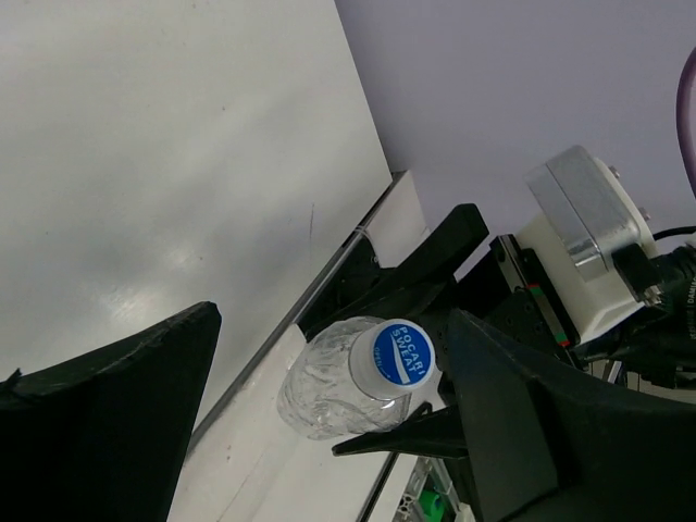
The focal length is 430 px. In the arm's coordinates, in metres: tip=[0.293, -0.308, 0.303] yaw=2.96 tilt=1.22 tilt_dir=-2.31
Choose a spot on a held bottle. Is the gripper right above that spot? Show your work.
Held bottle: pixel (343, 382)
Going straight down, the gripper lands at: (25, 293)
Gap right in the picture ≈ 0.041 m
Gap up in the picture ≈ -0.035 m
Picture right, in the arm's axes = (cos(yaw), sin(yaw)) = (cos(2.96), sin(2.96)) = (-0.984, 0.181)
Picture up, in the arm's axes = (-sin(yaw), cos(yaw)) = (-0.181, -0.984)
Move = gap right * picture right + gap up * picture up = 0.041 * (-0.984, 0.181) + (-0.035) * (-0.181, -0.984) = (-0.034, 0.042) m
Goal = tip + move = (0.293, -0.308) + (-0.034, 0.042) = (0.259, -0.266) m
Length of the move = sqrt((-0.034)^2 + 0.042^2) = 0.054 m
Lined up (within 0.02 m)? 0.054 >= 0.02, so no
